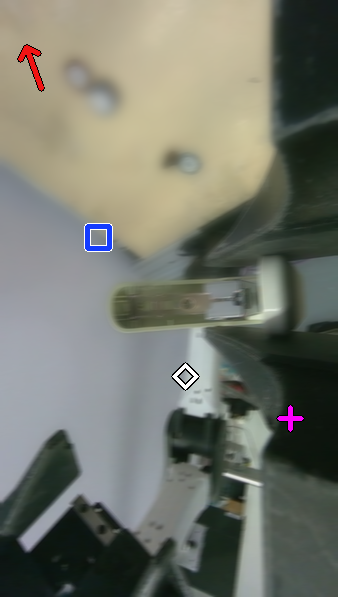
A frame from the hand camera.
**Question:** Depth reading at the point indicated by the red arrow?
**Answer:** 401 millimeters

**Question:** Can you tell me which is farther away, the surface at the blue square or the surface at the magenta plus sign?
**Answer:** the surface at the blue square

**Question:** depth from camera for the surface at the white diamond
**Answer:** 838 millimeters

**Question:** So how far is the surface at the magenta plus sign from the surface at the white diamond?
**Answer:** 823 millimeters

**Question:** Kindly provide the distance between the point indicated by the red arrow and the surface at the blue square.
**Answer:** 405 millimeters

